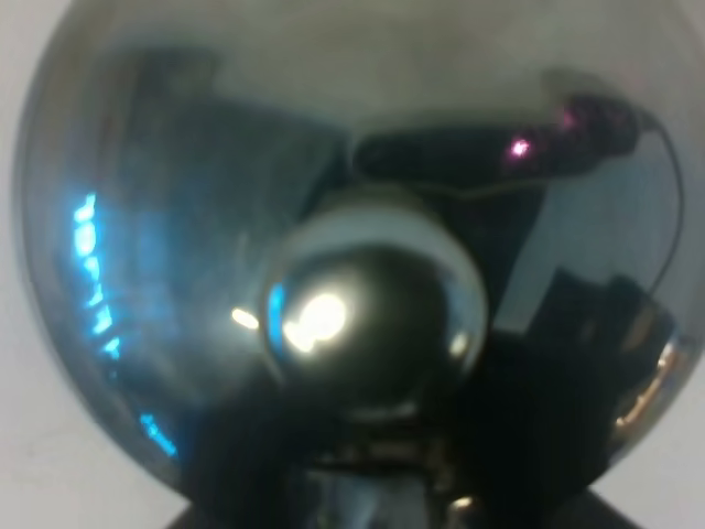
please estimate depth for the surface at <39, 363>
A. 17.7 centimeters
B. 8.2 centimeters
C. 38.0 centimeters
A.
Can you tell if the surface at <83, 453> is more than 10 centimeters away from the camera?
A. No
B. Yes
B.
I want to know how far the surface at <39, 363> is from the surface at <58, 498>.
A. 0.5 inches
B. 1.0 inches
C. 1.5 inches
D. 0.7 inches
C.
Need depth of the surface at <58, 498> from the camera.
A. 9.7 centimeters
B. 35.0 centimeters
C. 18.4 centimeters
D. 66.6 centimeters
C.
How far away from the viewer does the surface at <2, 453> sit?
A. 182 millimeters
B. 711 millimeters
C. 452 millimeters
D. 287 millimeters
A.
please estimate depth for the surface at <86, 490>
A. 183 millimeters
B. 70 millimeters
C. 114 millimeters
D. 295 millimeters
A.
